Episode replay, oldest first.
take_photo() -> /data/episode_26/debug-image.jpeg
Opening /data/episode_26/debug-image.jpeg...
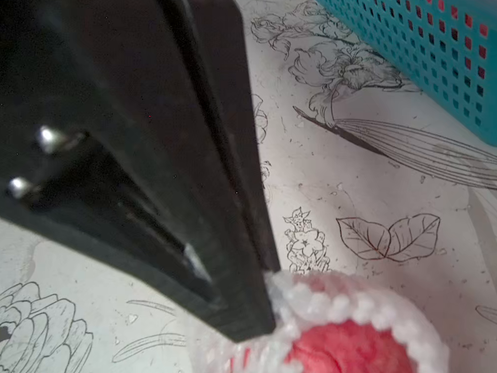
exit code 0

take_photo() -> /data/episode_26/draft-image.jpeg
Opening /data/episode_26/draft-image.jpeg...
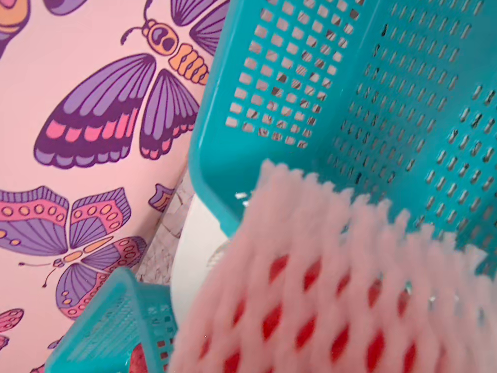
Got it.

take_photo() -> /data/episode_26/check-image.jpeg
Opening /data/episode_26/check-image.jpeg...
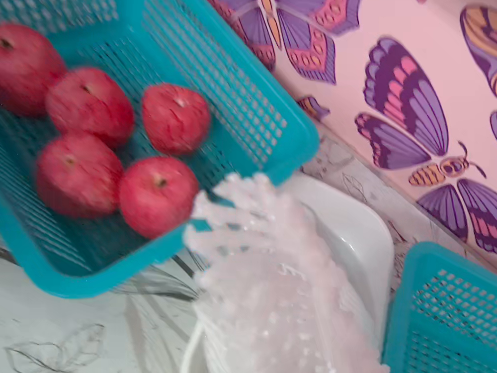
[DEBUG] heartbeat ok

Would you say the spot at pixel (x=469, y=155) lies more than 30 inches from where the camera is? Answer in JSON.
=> {"value": false}
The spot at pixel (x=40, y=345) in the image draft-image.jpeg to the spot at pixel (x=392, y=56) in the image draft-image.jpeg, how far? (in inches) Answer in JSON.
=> {"value_in": 28.8}
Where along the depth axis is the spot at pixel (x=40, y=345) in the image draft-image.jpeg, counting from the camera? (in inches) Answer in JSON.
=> {"value_in": 26.7}
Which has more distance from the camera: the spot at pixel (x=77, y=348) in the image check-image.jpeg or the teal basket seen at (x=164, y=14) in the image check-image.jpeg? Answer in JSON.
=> {"value": "teal basket seen at (x=164, y=14) in the image check-image.jpeg"}
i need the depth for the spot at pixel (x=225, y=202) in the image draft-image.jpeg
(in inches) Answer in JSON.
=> {"value_in": 9.6}
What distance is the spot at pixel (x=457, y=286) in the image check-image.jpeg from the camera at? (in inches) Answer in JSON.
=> {"value_in": 12.5}
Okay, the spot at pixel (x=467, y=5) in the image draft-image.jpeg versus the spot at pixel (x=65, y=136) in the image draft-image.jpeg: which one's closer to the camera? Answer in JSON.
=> {"value": "spot at pixel (x=467, y=5) in the image draft-image.jpeg"}
